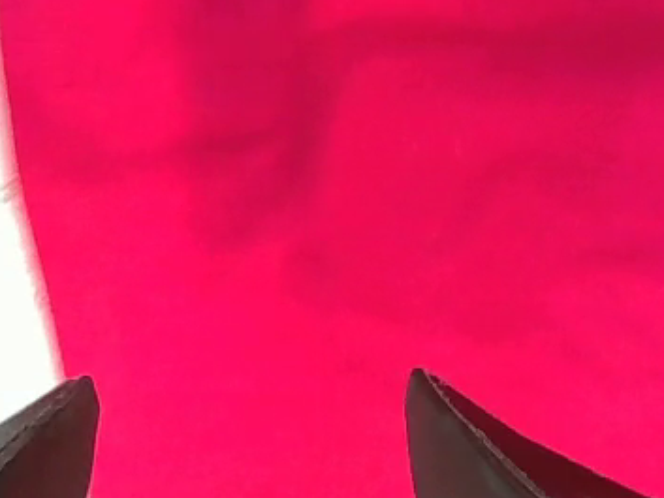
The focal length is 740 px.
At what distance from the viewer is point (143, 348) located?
0.227 metres

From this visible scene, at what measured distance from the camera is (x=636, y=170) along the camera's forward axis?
221 mm

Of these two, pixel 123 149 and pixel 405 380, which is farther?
pixel 405 380

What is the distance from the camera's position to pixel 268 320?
0.745ft

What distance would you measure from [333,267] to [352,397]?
4.6 cm

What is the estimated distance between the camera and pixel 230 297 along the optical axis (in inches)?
8.80

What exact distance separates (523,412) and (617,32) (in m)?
0.117

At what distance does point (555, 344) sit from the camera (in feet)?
0.778

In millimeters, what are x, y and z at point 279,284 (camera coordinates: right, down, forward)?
(-16, 11, 223)

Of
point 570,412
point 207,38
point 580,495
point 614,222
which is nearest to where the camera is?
point 580,495

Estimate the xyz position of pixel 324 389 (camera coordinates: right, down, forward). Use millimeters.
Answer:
(-3, 46, 237)

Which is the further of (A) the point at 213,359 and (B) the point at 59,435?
(A) the point at 213,359

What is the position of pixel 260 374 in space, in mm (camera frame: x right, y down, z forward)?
(-23, 40, 233)

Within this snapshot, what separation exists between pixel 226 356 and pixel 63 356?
52mm

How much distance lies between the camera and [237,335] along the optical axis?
22.8 cm

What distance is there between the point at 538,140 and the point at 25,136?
0.145 meters

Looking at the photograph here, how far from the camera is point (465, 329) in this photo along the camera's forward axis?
23.3 cm

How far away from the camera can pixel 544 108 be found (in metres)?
0.212

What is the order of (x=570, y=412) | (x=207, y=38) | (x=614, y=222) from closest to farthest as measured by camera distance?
(x=207, y=38) → (x=614, y=222) → (x=570, y=412)

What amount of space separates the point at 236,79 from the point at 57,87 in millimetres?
50

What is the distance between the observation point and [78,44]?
0.197 meters

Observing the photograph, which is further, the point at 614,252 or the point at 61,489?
the point at 614,252

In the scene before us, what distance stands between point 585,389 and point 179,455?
13.5 cm
